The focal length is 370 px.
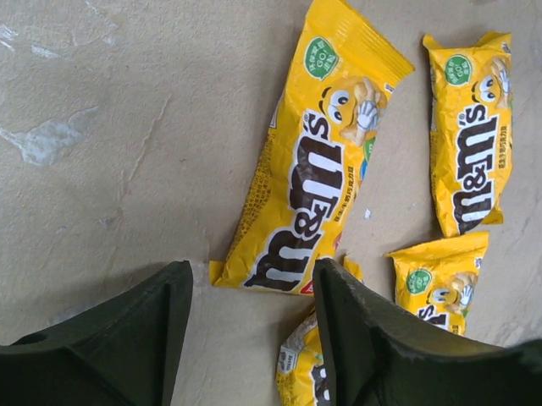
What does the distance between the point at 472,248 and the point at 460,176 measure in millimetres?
45

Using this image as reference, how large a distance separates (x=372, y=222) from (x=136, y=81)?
143 millimetres

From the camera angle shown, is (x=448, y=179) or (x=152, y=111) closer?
(x=152, y=111)

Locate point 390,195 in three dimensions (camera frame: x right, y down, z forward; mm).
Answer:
(70, -4, 212)

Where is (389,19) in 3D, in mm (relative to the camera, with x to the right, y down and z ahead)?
(60, -93, 183)

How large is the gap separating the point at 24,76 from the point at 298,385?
0.18m

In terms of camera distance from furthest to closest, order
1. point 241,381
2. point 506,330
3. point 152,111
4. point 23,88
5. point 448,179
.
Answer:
point 506,330 → point 448,179 → point 241,381 → point 152,111 → point 23,88

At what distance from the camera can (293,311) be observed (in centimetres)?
19.5

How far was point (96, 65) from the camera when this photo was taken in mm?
125

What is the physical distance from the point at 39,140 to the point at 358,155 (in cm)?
12.4

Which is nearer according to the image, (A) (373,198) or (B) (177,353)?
(B) (177,353)

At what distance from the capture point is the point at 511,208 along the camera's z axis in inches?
11.18

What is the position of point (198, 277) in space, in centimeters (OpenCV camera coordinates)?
(-3.2, 3.3, 16.2)

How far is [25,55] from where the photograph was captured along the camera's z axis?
115mm

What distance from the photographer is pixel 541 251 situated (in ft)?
1.08

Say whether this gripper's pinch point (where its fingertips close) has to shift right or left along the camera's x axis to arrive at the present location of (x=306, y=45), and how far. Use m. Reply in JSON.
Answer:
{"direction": "right", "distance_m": 0.020}

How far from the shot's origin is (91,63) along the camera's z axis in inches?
4.89

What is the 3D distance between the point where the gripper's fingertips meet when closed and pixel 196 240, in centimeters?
2.9

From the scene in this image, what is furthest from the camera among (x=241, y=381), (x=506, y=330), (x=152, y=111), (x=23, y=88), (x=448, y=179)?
(x=506, y=330)

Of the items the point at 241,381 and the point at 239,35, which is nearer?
the point at 239,35

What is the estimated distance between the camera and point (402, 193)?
216 millimetres

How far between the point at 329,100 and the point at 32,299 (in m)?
0.14

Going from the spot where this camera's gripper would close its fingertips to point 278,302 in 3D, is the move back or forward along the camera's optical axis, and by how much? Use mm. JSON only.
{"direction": "forward", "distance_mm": 40}

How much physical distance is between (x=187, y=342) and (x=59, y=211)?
0.265 ft

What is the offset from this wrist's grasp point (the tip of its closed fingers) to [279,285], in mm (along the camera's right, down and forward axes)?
(11, 9, 10)

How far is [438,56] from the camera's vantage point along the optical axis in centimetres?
19.0

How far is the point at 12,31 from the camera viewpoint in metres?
0.11
